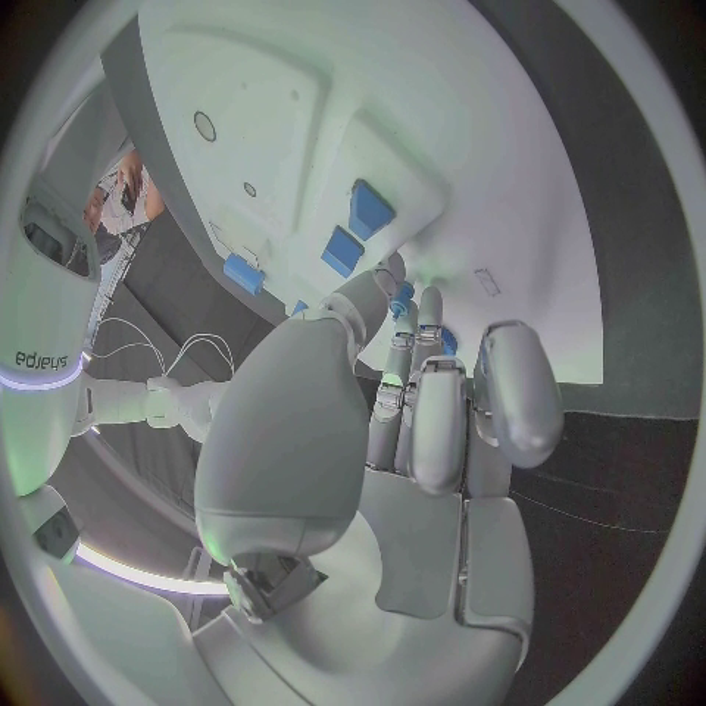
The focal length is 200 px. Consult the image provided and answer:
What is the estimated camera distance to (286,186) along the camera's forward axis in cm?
10.7

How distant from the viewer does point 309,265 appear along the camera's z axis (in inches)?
7.56

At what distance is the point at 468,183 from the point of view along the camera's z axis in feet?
0.21

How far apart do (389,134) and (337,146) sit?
0.092 ft

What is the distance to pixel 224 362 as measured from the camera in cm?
107.1

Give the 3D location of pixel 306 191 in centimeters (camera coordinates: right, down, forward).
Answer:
(-3.3, -8.5, 11.3)

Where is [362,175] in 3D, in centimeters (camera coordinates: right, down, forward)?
(0.3, -6.9, 8.2)

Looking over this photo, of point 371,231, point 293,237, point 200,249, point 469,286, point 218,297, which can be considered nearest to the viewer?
point 371,231

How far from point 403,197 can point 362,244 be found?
0.04 m

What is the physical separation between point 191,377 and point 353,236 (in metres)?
1.27

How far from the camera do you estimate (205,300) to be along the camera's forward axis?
1.05m

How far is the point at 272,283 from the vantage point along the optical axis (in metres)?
0.30

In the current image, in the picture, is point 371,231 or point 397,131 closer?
point 397,131

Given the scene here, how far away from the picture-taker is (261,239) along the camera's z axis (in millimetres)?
186

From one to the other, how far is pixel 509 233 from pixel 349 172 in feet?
0.27

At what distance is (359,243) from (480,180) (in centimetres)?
7.9

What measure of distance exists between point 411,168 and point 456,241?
4.2 centimetres

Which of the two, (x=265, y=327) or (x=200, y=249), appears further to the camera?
(x=265, y=327)

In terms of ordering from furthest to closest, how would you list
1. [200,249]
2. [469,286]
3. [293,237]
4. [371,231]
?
[200,249] > [293,237] > [469,286] > [371,231]

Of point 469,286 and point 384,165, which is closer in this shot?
point 384,165

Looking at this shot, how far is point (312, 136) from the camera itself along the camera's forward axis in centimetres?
7.4

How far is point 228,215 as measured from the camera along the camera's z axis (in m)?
0.17

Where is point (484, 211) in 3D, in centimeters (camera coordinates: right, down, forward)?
(5.7, -5.2, 7.1)
